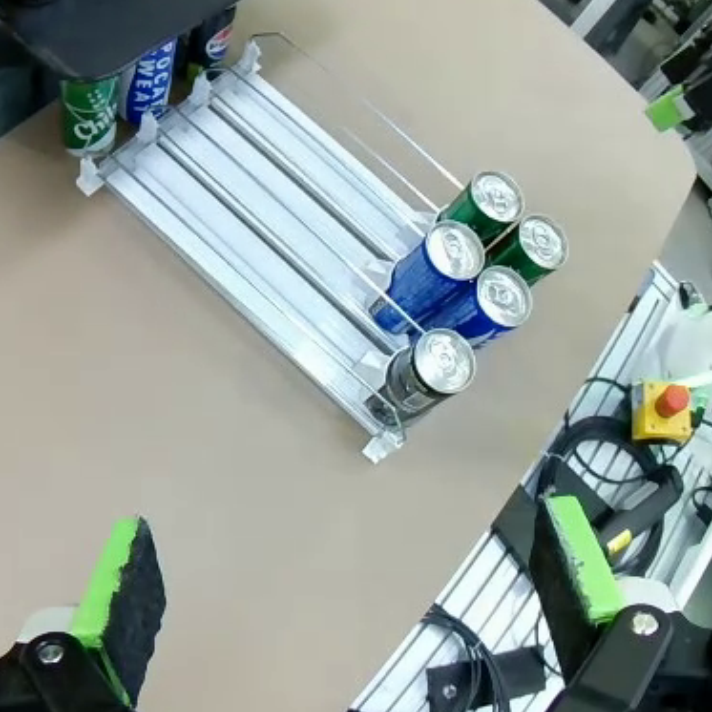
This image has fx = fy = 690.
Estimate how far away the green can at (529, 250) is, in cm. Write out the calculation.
Actual span ≈ 4.9 cm
Opposite edges: (511, 231), (551, 272)
Apparent span = √((551 − 511)² + (272 − 231)²) = 57 px
Depth = focal length × actual span / apparent span = 690 × 4.9 / 57 = 59.3 cm
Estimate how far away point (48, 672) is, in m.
0.092
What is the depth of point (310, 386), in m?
0.619
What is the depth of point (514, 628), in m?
0.745
